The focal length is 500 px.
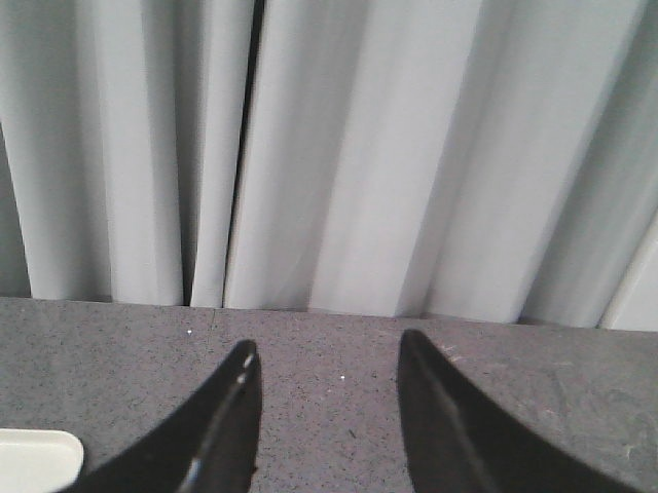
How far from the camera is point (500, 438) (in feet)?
0.236

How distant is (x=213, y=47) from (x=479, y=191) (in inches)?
14.37

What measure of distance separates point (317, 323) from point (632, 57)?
0.487m

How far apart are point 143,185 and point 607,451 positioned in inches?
23.00

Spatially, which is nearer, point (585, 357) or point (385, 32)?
point (385, 32)

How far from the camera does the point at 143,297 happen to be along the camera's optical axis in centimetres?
66.4

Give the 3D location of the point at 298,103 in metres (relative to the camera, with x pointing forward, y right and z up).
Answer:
(0.555, -0.030, 0.144)

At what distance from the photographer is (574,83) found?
1.861ft

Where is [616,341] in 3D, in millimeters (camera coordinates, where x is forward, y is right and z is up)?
(710, 404, -149)

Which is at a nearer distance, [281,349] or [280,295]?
[281,349]

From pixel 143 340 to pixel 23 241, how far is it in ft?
0.669

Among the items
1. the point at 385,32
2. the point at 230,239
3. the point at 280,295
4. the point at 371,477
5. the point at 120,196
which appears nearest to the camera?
the point at 371,477

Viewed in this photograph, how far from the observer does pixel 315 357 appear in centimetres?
61.5

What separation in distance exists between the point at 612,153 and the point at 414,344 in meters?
0.635

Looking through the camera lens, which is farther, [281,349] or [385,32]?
[281,349]

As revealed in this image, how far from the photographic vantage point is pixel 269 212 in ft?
2.000

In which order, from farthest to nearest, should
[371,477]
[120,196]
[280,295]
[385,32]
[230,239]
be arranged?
[280,295]
[230,239]
[120,196]
[385,32]
[371,477]

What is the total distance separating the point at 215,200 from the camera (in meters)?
0.593

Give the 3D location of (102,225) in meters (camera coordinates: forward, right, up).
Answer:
(0.639, -0.280, 0.012)

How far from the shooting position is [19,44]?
0.499m

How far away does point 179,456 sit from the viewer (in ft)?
0.224

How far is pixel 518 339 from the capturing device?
691 millimetres

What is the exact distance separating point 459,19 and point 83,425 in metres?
0.547
